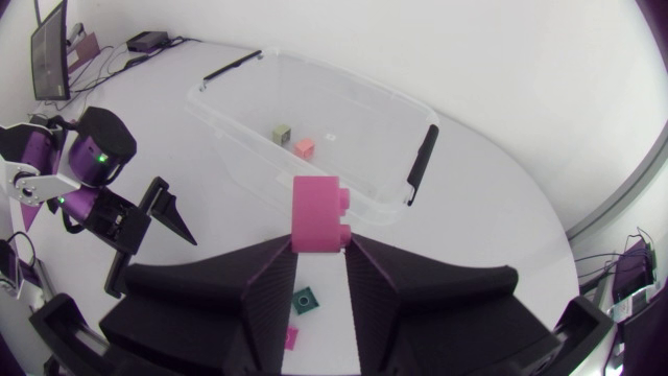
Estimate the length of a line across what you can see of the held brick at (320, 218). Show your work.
Real span ≈ 3.1 cm
Opposite edges: (320, 175), (320, 252)
Span in pixels = 252 − 175 = 77 px
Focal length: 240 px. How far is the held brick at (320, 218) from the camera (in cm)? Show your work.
Distance from the camera = focal length × real span ÷ span in pixels = 240 × 3.1 ÷ 77 = 9.7 cm
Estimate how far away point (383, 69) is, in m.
0.589
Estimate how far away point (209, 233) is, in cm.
32.6
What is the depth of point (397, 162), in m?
0.354
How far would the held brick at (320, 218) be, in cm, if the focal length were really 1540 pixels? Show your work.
Distance from the camera = focal length × real span ÷ span in pixels = 1540 × 3.1 ÷ 77 = 62.0 cm
